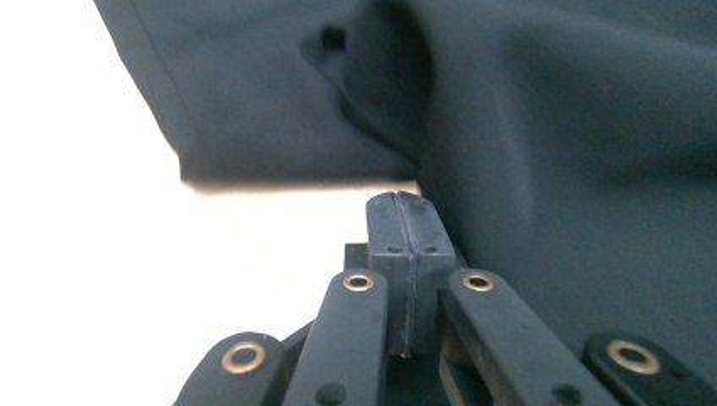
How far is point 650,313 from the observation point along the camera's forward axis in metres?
0.111

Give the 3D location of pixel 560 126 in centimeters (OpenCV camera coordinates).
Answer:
(7.3, -2.8, 13.2)

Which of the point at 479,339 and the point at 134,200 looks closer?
the point at 479,339

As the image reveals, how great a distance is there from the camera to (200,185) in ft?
0.386

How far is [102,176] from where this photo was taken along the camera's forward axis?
13.3cm

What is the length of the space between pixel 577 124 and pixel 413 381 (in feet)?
0.353

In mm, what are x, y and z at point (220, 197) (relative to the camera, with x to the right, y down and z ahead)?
(-43, -2, 115)

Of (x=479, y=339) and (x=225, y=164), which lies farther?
(x=225, y=164)

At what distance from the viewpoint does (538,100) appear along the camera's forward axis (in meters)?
0.128

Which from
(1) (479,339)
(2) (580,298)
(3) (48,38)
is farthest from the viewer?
(3) (48,38)

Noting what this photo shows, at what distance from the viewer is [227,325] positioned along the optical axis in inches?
4.44

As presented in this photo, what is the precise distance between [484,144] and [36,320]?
0.486 feet

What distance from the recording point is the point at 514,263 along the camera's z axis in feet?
0.373

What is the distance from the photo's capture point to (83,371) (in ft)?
0.347

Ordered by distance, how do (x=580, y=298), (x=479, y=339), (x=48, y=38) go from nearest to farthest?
(x=479, y=339) → (x=580, y=298) → (x=48, y=38)

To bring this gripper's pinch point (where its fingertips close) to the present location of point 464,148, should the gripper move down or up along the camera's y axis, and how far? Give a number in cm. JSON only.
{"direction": "up", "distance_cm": 2.5}

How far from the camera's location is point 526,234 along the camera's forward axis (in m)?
0.119

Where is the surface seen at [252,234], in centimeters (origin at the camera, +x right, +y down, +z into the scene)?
(-3.6, 1.1, 12.6)

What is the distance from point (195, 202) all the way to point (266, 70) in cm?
6.6

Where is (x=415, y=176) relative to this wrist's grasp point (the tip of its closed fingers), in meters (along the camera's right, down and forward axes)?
(0.011, -0.017, 0.022)

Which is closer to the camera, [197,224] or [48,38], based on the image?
[197,224]

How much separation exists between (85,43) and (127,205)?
8.7 centimetres

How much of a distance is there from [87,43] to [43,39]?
1.9cm

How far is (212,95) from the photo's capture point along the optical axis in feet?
0.468

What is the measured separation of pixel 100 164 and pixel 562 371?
0.155 m

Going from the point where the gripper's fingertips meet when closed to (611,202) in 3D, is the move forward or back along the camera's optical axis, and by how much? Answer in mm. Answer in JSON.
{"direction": "forward", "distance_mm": 23}

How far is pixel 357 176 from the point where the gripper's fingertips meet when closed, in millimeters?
24
